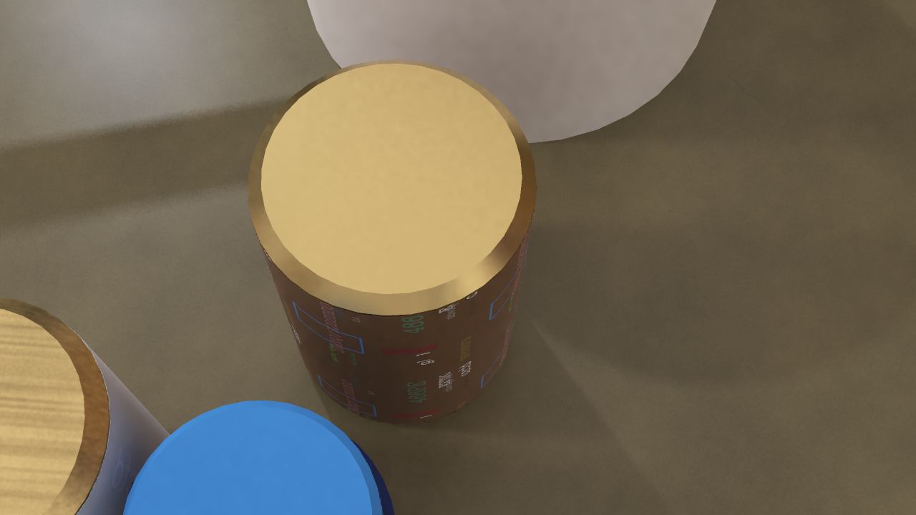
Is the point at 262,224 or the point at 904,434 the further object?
the point at 904,434

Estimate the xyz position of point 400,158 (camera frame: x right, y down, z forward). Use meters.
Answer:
(-0.015, -0.025, 0.272)

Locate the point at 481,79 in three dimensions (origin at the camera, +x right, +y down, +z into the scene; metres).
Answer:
(0.008, -0.060, 0.361)

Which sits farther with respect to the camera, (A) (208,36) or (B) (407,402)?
(A) (208,36)

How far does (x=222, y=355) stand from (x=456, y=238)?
13.5cm

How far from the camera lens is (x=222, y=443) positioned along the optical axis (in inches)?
9.30

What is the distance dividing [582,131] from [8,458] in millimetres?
242

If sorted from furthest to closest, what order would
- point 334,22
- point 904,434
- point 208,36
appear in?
point 208,36 > point 334,22 > point 904,434

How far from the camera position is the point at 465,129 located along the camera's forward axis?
0.28 m

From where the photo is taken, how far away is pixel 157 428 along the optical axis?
293mm

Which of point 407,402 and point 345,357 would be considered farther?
point 407,402

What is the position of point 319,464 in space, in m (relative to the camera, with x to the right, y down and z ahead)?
(-0.030, 0.046, 0.235)

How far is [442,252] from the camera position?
10.30 inches

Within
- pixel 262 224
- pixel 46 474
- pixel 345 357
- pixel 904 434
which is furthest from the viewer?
pixel 904 434

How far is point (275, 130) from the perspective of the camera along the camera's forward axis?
275 mm

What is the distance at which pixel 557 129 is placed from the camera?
0.39m

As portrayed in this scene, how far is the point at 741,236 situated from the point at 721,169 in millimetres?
28

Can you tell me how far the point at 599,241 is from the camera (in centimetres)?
38.5

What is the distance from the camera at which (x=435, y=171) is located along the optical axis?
271 mm

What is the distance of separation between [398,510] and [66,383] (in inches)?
5.52

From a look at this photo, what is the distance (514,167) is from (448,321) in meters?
0.04

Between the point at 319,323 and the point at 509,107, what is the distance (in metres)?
0.13

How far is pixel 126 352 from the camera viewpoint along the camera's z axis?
1.198 feet
